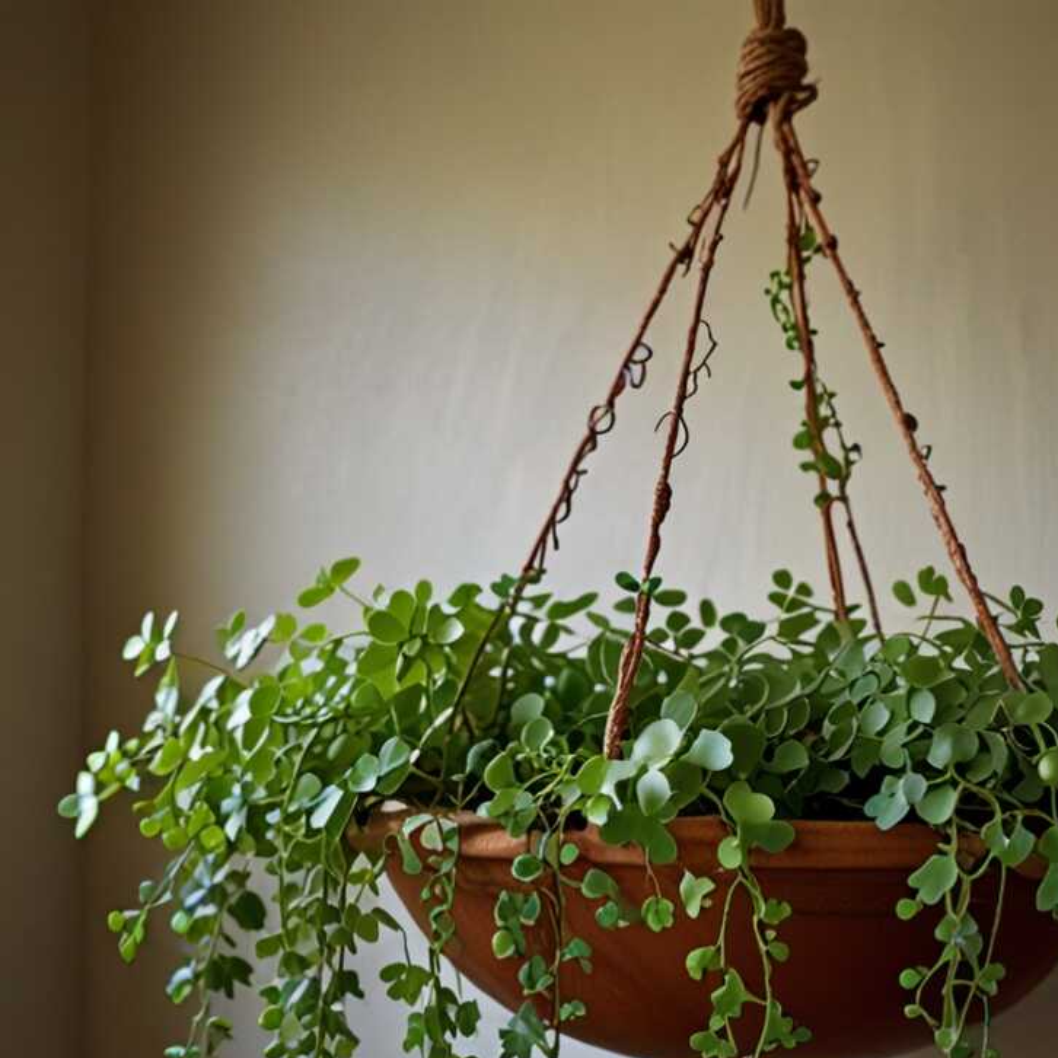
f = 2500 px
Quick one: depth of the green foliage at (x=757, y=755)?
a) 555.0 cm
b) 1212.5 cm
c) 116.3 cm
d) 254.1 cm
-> c) 116.3 cm
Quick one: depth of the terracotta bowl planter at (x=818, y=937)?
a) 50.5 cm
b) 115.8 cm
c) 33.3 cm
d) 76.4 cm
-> b) 115.8 cm
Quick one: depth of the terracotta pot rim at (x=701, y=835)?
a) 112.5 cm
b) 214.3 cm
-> a) 112.5 cm
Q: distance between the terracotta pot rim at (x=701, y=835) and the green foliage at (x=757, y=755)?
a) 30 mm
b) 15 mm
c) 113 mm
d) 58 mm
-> d) 58 mm
